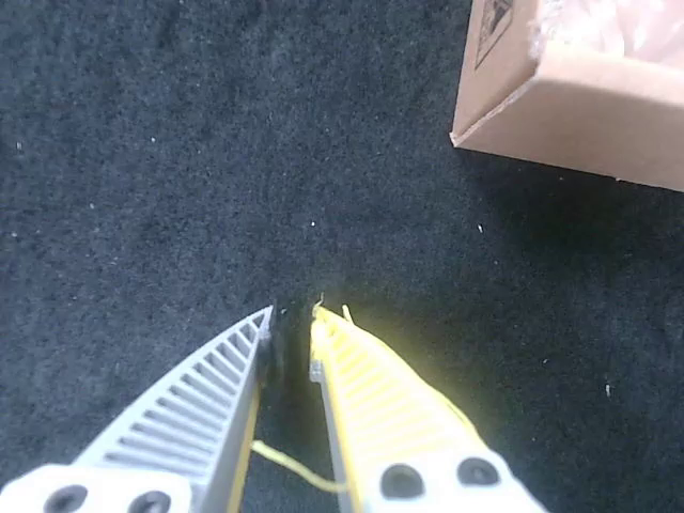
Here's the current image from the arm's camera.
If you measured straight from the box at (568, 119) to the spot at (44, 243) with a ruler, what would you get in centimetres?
13.4 cm.
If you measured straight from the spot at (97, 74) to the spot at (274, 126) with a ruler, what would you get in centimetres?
5.2 cm.
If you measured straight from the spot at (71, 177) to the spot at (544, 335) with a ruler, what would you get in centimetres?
13.9 cm.
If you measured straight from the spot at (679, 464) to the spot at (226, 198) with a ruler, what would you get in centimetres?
14.8 cm.
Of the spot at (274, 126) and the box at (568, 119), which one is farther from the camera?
The spot at (274, 126).
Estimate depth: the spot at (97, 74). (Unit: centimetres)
13.8 cm.
